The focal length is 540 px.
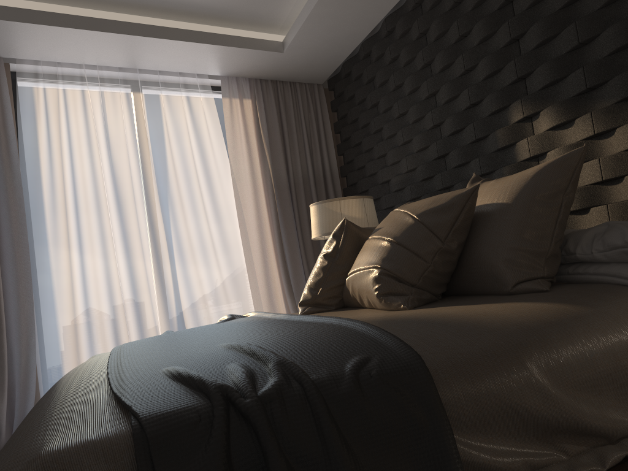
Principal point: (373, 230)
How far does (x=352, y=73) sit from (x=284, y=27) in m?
0.63

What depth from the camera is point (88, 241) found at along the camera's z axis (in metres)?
3.74

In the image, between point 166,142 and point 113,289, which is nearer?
point 113,289

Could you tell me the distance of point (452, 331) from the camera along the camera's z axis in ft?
4.39

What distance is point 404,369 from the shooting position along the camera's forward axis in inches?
43.8

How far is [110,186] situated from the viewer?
3.94 metres

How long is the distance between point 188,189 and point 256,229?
0.61 m

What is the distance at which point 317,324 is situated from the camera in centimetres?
154

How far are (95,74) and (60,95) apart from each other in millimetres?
300

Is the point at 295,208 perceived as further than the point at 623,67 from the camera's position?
Yes

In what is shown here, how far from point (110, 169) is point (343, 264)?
2.52m

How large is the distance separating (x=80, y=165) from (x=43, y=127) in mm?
339

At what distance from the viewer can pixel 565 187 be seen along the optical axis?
1844 millimetres

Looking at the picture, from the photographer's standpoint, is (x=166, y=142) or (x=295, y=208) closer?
(x=166, y=142)

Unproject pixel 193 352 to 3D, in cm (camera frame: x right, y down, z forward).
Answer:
(-46, 31, 137)

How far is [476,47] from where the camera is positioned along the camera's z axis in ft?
9.71

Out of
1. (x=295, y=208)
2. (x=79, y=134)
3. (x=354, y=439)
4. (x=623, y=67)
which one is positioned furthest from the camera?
(x=295, y=208)

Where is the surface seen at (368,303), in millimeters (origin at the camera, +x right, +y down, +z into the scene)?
(-17, 275, 2014)

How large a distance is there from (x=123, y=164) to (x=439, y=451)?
11.8 feet

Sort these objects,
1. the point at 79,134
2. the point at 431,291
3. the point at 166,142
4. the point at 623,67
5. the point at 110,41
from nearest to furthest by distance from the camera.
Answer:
the point at 431,291 < the point at 623,67 < the point at 110,41 < the point at 79,134 < the point at 166,142

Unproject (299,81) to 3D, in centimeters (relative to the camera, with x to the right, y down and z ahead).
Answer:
(-66, -133, 482)

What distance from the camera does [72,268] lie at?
371 centimetres

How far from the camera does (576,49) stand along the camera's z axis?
2.36 m
